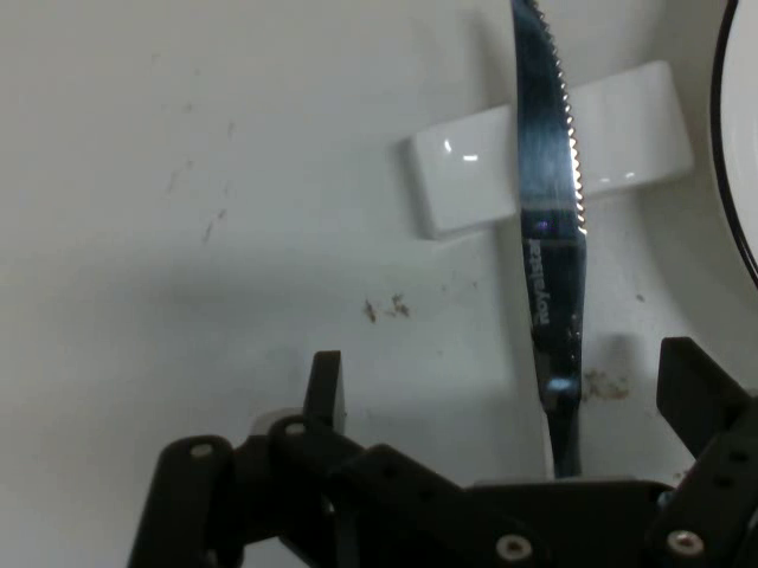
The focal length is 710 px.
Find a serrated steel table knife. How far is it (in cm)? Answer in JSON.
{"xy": [547, 237], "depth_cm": 20.0}
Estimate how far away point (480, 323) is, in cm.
21.5
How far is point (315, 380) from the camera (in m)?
0.163
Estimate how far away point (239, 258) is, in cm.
22.3
